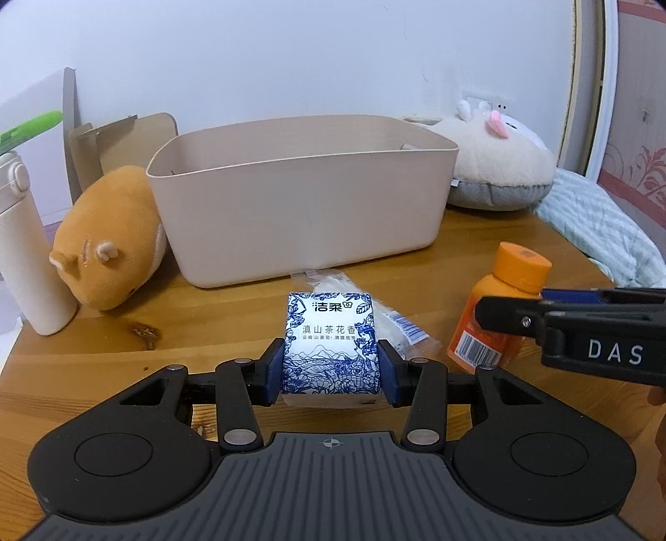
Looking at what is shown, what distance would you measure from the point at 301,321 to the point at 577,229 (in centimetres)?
51.4

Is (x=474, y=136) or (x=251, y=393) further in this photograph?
(x=474, y=136)

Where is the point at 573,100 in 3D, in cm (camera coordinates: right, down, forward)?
(66.5, -47.9, 56.4)

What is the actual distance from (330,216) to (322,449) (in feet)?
0.701

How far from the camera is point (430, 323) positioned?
246 millimetres

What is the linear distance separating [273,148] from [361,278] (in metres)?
0.223

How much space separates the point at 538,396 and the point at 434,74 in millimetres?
638

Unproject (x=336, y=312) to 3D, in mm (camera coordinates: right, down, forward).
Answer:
(2, 20, 155)

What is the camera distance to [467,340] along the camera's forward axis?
0.169 m

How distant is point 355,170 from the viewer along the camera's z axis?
230 mm

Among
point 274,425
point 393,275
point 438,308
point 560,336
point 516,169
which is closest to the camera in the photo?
point 560,336

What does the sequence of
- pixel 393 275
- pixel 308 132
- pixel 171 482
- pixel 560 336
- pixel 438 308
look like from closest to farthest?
1. pixel 171 482
2. pixel 560 336
3. pixel 438 308
4. pixel 393 275
5. pixel 308 132

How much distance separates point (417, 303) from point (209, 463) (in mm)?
238

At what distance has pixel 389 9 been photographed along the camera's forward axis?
1.367ft

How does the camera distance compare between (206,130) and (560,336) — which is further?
(206,130)

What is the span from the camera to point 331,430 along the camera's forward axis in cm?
17.2

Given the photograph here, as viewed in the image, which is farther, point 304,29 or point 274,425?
point 304,29

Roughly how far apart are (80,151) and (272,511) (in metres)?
0.598

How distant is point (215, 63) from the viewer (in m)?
0.422

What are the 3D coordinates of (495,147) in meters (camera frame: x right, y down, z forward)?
(0.207, -0.160, 0.334)

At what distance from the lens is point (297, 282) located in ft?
0.917

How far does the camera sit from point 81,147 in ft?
1.225

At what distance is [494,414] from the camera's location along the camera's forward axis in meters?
0.064
